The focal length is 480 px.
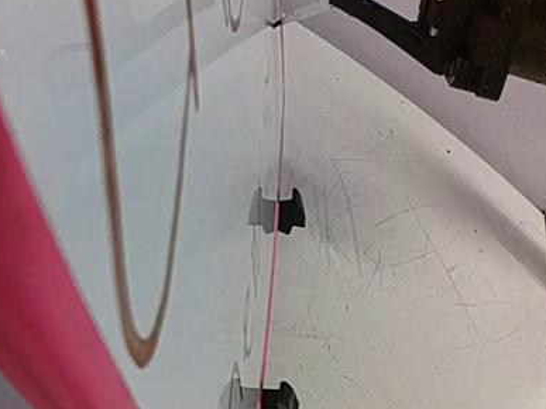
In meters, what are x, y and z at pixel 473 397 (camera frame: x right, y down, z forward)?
(0.175, 0.159, 0.364)

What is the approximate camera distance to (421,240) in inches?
18.41

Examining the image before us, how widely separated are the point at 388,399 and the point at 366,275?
0.109 meters

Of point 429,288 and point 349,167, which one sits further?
point 349,167

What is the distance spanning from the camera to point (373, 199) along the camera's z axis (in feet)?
1.551

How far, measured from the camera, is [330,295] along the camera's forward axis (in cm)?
36.2

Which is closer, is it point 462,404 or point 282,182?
point 462,404

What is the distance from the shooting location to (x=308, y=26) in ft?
2.324

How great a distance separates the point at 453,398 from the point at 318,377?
13.2cm

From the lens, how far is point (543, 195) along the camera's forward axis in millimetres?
704

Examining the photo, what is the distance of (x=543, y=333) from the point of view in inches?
18.78

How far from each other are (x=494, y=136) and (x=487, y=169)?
0.062m

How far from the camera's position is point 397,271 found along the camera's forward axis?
0.418m

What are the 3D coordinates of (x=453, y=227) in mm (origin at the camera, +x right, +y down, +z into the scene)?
(203, 25, 516)

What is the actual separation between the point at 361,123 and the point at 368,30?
206 mm

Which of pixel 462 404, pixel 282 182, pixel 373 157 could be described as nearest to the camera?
pixel 462 404

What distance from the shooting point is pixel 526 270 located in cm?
54.6

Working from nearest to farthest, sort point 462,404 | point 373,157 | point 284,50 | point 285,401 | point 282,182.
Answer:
1. point 285,401
2. point 462,404
3. point 282,182
4. point 373,157
5. point 284,50

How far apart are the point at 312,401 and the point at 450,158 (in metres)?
0.441

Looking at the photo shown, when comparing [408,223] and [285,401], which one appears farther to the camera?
[408,223]

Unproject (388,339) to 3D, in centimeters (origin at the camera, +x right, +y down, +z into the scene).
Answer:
(9.3, 10.4, 36.1)

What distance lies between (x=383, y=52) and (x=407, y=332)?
45.9cm

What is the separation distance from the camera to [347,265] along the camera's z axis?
39.3cm
